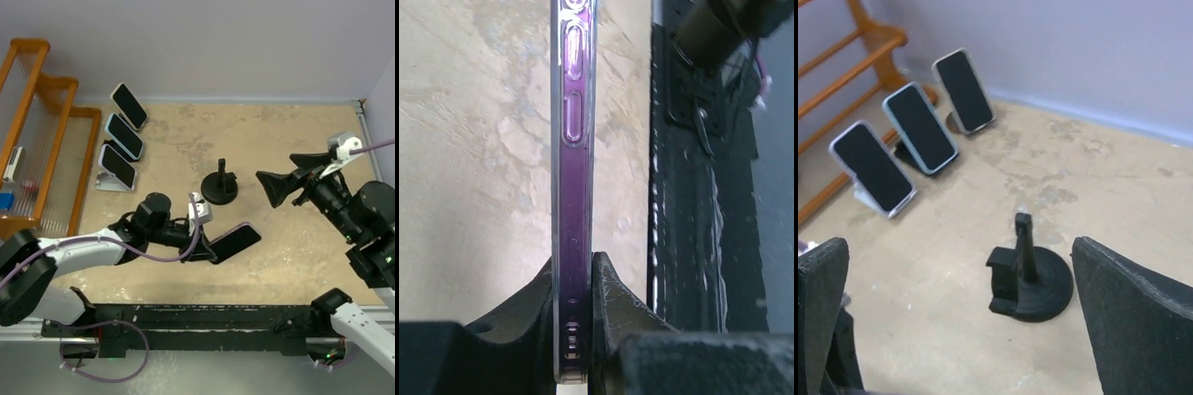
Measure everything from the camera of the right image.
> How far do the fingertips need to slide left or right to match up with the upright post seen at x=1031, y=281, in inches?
Right by 3.6 in.
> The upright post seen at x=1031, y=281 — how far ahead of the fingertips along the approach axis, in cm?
15.7 cm.
